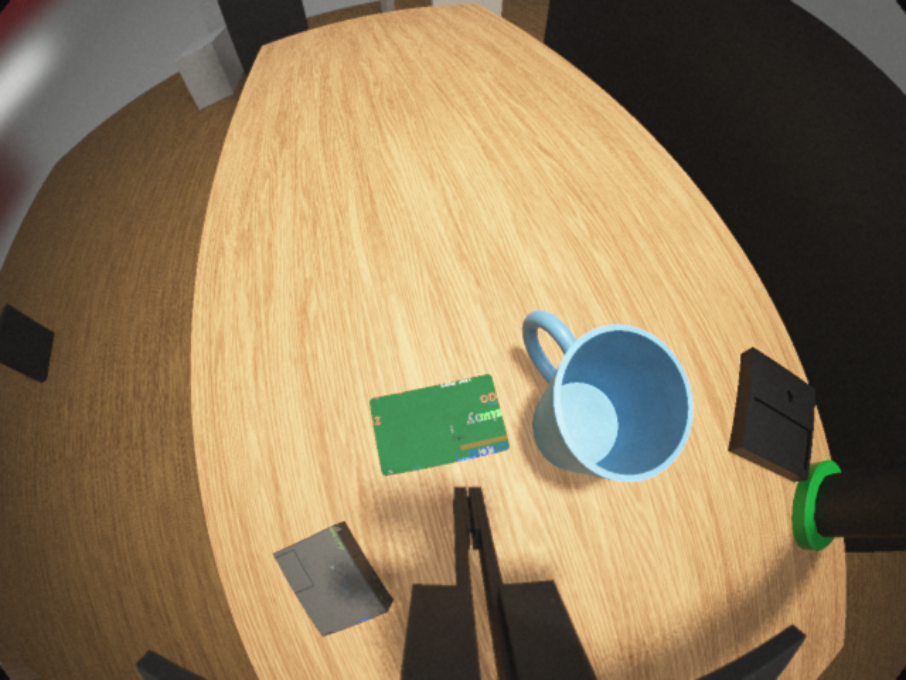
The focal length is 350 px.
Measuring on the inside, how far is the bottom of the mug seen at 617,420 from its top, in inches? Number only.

2.9

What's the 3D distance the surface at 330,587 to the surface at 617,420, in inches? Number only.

8.5

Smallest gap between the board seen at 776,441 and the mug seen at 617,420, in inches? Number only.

4.2

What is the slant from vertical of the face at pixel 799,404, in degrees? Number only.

88

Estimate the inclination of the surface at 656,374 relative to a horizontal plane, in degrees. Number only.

85

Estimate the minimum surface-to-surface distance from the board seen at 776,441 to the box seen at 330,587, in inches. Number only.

10.7

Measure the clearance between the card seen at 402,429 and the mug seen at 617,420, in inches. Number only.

0.7

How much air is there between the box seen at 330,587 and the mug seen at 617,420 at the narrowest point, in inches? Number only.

5.2

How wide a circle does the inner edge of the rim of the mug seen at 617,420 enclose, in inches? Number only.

2.8

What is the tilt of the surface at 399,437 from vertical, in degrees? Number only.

90

